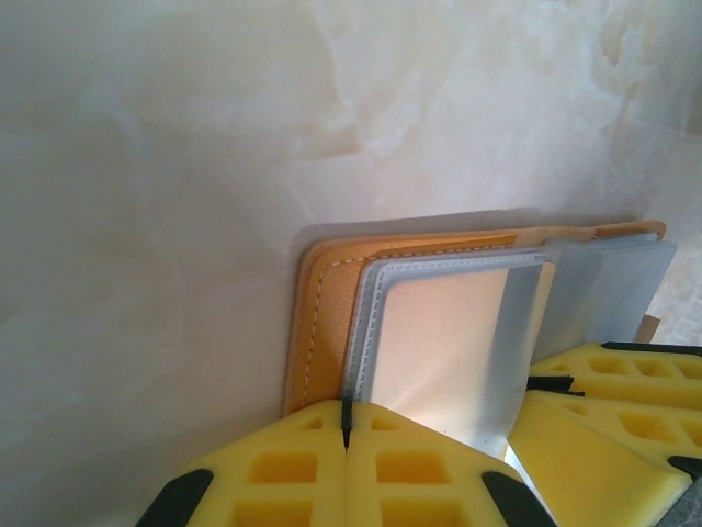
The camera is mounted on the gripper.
Question: What horizontal-and-vertical displacement aligns the gripper with the card holder at (324, 318), in millimetres? Digits only. Positive means left and down.
Answer: +4, -28

